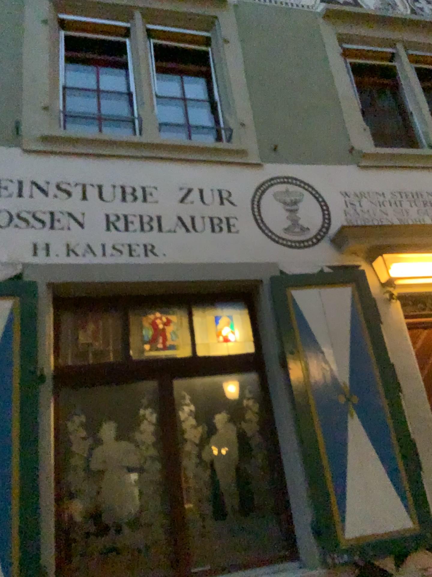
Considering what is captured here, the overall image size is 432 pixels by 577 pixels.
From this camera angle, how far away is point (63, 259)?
3.35 meters

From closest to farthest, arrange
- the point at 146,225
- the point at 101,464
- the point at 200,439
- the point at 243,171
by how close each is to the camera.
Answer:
the point at 101,464 → the point at 200,439 → the point at 146,225 → the point at 243,171

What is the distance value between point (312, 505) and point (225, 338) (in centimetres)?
127

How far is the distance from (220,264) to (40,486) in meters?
1.88

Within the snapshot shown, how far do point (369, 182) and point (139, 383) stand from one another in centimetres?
263

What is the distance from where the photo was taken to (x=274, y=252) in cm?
379

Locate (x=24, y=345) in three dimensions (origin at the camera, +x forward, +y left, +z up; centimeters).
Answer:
(300, 118, -39)

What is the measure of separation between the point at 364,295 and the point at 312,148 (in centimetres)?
147

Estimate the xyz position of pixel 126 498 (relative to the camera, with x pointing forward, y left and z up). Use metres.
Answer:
(3.06, 0.56, -1.36)

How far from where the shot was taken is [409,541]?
3021 millimetres

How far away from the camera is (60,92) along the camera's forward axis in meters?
4.05

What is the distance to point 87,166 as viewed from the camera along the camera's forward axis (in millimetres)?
3691

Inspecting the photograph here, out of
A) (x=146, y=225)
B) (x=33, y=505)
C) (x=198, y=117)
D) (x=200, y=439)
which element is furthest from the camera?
(x=198, y=117)

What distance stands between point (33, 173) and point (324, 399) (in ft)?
8.64

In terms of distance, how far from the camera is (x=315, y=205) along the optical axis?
4066 mm

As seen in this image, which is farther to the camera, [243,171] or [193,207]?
[243,171]

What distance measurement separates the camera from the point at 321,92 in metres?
4.61

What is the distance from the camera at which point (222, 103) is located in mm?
4434

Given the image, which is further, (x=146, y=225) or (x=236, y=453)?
(x=146, y=225)

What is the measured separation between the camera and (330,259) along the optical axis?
12.7ft

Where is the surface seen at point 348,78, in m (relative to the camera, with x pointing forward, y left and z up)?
(4.79, -1.33, 2.02)

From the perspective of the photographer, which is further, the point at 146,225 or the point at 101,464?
the point at 146,225

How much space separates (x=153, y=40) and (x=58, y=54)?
3.10 ft
